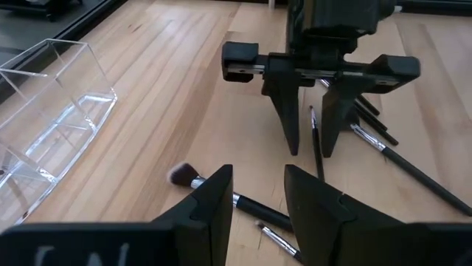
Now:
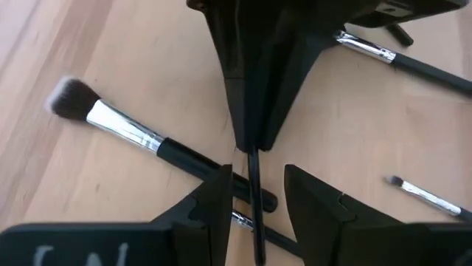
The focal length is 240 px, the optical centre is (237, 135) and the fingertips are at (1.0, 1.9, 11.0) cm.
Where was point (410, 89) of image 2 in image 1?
[398, 172]
